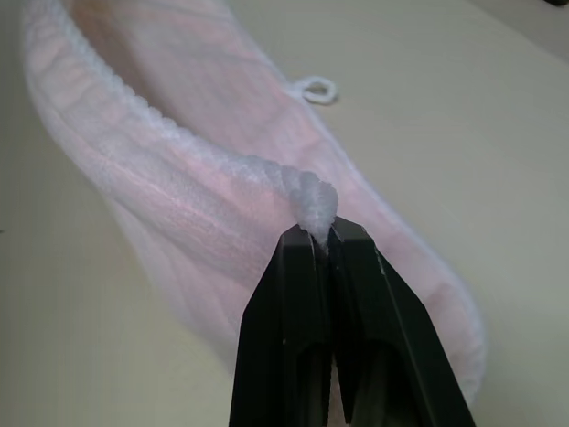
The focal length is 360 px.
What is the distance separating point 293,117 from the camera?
263 millimetres

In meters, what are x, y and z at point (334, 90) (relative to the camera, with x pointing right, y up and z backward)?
(0.042, 0.103, -0.300)

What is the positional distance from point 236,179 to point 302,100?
0.19 metres

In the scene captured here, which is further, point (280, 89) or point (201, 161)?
point (280, 89)

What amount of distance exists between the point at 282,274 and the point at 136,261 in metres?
0.13

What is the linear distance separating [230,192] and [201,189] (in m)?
0.01

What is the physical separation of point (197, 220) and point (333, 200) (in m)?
0.04

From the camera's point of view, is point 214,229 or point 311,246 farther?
point 214,229

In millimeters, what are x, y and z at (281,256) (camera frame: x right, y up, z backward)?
(-1, -9, -73)

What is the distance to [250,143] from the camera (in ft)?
0.81

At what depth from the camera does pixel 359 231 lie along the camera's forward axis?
0.08 metres

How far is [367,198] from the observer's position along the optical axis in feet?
0.73

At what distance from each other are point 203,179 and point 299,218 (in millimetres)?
38

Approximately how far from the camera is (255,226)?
101 millimetres

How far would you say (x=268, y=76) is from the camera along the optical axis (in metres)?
0.29

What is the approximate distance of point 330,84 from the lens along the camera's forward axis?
0.30 m

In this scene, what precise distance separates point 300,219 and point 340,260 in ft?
0.06

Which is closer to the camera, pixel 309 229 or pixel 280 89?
pixel 309 229

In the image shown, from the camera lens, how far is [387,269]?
2.79 inches

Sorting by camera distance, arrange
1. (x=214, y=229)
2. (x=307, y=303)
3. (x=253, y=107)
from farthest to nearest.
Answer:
(x=253, y=107) → (x=214, y=229) → (x=307, y=303)

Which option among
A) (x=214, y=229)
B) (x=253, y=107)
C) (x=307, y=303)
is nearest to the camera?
(x=307, y=303)

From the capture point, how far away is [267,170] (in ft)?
0.32

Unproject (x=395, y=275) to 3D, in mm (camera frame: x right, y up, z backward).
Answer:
(22, -12, -70)
